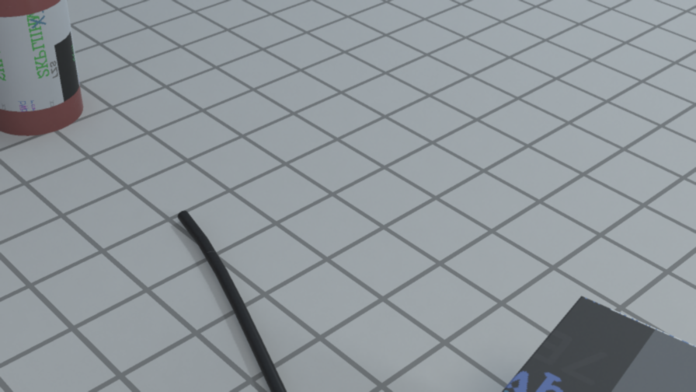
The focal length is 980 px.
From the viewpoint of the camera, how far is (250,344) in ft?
1.283

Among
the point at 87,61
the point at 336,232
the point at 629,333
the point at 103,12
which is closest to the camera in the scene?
the point at 629,333

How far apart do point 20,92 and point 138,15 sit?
0.511ft

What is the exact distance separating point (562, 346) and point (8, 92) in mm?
333

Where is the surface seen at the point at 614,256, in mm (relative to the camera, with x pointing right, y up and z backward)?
(121, -27, -447)

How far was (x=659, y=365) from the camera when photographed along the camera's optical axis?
29.2 cm

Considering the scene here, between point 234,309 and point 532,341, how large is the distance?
0.402 ft

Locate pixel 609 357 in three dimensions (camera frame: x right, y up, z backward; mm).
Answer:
(78, -48, -294)

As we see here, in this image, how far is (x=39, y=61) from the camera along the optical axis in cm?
50.0

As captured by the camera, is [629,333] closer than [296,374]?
Yes

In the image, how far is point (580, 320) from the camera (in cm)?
30.7

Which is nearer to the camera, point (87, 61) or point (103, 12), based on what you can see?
point (87, 61)

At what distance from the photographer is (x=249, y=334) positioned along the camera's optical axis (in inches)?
15.51

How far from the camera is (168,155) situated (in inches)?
20.03

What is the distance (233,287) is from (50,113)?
0.558 ft

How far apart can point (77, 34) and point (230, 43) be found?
0.097 meters

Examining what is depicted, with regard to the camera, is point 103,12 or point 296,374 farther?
point 103,12

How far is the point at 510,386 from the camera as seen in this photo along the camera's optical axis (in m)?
0.284

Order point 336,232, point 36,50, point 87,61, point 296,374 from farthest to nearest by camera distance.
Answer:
1. point 87,61
2. point 36,50
3. point 336,232
4. point 296,374

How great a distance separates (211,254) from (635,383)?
0.684ft

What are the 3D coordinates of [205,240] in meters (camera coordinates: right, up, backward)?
(-0.064, -0.020, -0.442)

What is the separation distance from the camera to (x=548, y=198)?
0.483 m

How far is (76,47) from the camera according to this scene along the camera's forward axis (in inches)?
23.81
